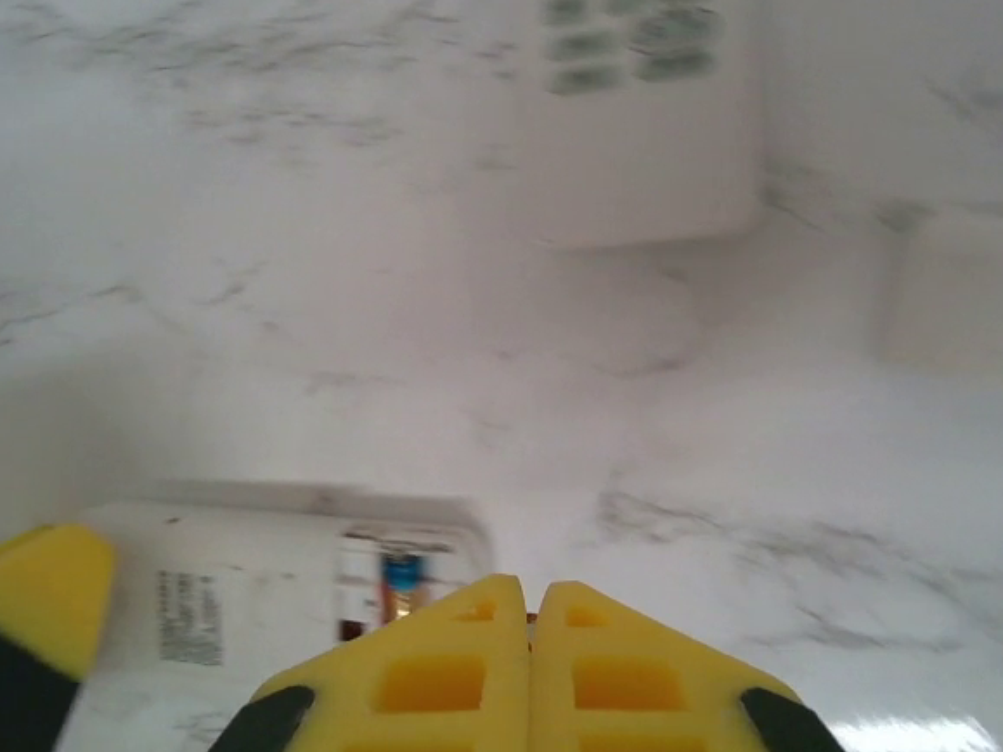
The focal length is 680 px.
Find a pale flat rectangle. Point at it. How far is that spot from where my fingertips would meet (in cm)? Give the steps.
Where the fingertips would meet: pixel (530, 619), depth: about 9.3 cm
Pale flat rectangle: pixel (986, 307), depth: about 15.1 cm
Ahead = object depth - fingertip depth = 15.1 - 9.3 = 5.8 cm
Right of the fingertips: about 10.2 cm
Down from the fingertips: about -4.7 cm
Straight-line distance = sqrt(ahead^2 + right^2 + down^2) = sqrt(5.8^2 + 10.2^2 + (-4.7)^2) = 12.6 cm
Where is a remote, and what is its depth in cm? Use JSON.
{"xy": [215, 602], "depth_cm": 18.6}
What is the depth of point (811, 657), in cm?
16.1
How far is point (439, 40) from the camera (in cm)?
18.5
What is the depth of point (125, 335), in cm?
21.5
